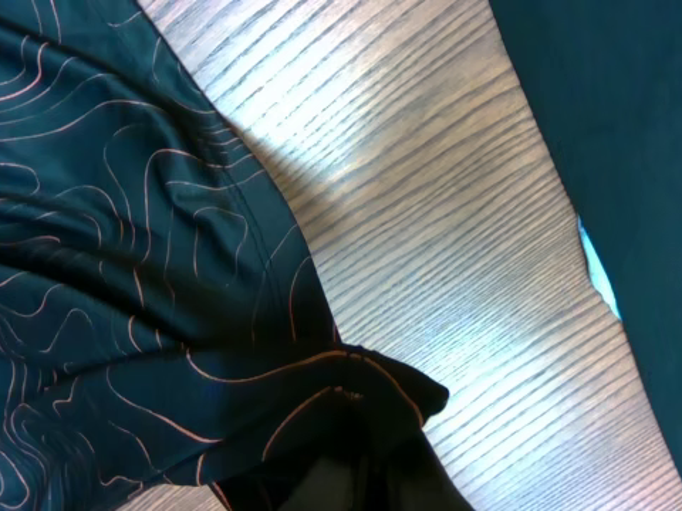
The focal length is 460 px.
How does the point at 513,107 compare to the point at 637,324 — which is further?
the point at 637,324

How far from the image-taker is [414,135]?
0.861ft

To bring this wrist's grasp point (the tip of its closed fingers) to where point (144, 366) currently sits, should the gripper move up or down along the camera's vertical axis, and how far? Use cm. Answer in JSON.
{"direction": "down", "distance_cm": 3.4}

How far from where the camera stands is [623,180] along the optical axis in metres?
0.261

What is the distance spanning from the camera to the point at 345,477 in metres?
0.061

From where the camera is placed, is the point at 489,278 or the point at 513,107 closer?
the point at 513,107

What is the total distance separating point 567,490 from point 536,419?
0.069 meters

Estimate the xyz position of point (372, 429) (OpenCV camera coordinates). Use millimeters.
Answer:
(5, 29, 77)

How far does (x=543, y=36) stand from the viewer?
0.241m

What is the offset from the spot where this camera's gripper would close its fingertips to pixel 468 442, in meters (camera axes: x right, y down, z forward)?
(0.083, 0.098, 0.225)

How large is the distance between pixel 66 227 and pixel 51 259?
0.071 ft

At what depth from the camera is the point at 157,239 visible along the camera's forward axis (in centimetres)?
27.9

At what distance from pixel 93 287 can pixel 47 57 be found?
12.8 cm

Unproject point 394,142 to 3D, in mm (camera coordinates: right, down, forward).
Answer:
(31, -65, 264)

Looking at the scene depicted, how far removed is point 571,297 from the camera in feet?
0.943

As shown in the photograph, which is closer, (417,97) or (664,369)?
(417,97)

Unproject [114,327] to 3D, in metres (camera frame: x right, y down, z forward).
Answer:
(-0.136, 0.043, 0.288)

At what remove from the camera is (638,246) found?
0.271 meters

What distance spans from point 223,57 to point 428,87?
11.3 centimetres

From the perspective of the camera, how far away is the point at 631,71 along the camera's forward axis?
0.240 m

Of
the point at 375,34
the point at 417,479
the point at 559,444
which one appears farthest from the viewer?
the point at 559,444

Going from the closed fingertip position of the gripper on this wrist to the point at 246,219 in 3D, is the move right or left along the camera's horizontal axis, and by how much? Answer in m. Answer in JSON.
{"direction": "left", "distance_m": 0.061}

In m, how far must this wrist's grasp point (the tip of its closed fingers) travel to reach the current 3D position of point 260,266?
0.194

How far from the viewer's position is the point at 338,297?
0.956ft

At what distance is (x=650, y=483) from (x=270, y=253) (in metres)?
0.326

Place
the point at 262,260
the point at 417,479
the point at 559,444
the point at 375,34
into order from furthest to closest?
the point at 559,444
the point at 262,260
the point at 375,34
the point at 417,479

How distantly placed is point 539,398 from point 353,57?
0.825 ft
